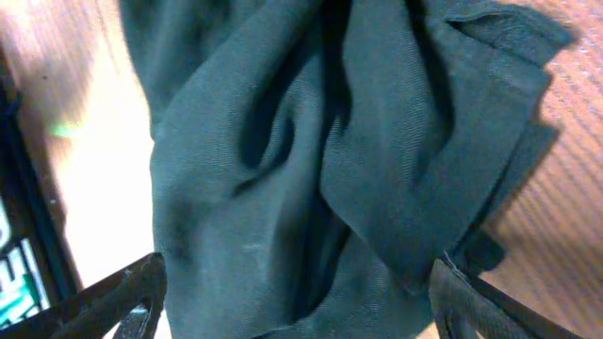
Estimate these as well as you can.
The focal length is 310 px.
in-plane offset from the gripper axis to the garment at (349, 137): Right by 2.1 centimetres; up by 3.0 centimetres
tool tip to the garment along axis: 5.0 centimetres
